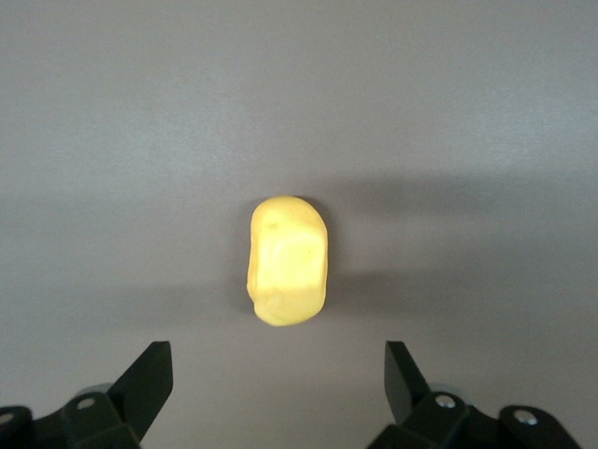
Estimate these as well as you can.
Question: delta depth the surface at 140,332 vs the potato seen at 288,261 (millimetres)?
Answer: 67

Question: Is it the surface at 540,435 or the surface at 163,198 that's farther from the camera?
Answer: surface at 163,198

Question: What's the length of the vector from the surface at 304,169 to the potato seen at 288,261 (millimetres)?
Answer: 80

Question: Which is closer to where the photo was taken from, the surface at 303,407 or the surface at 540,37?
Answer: surface at 540,37

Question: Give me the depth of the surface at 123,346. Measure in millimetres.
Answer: 297

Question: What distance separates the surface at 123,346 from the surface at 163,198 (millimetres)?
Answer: 128

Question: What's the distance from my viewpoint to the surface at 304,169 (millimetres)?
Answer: 273

